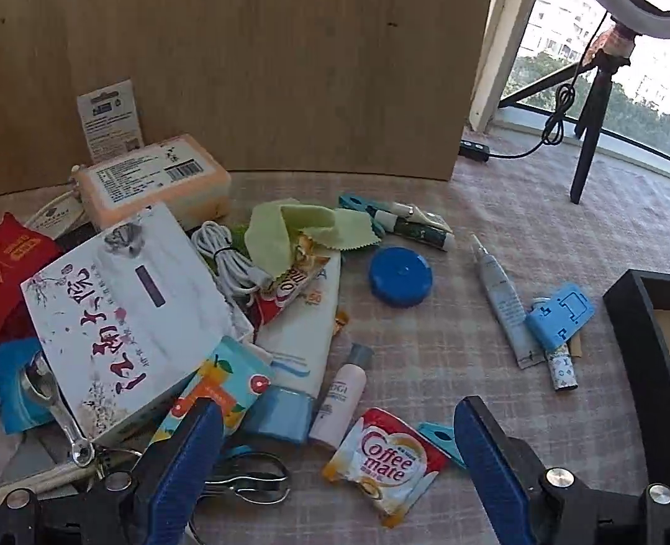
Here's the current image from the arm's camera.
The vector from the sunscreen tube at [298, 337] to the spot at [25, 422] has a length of 0.18 metres.
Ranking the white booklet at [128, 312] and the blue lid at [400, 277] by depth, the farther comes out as the blue lid.
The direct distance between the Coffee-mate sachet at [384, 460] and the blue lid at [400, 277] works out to 0.12 metres.
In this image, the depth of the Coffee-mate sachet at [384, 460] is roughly 0.19 metres.
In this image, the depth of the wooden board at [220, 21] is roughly 0.25 metres.
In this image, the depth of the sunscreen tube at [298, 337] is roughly 0.20 metres.
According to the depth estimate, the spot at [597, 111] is 0.32 metres from the camera.
